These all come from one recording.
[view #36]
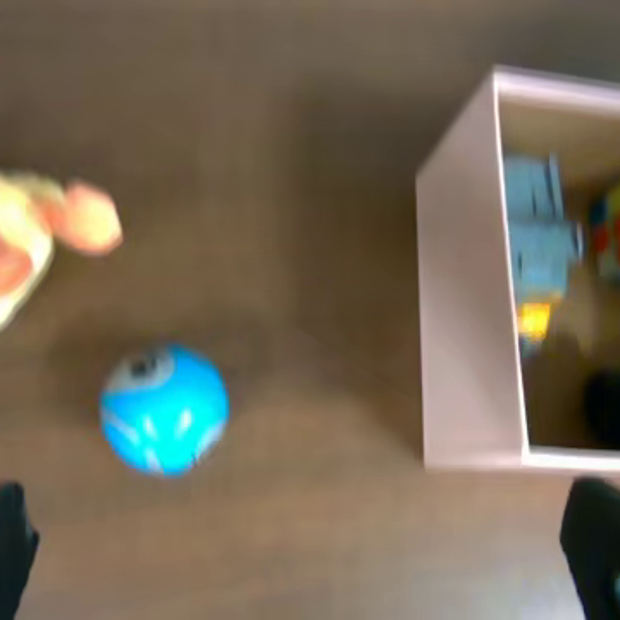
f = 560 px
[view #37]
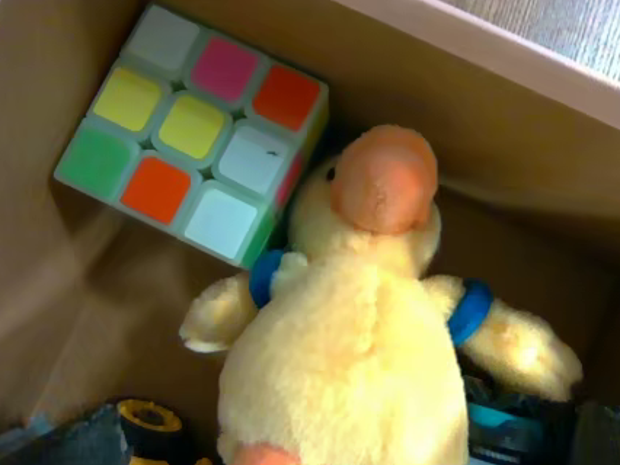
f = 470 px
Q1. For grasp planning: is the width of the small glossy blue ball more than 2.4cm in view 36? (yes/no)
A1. yes

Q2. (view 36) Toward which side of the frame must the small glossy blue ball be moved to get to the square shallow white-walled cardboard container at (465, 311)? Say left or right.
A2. right

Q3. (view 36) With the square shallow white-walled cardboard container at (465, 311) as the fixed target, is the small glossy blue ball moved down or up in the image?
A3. up

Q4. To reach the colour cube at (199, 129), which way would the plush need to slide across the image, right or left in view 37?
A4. left

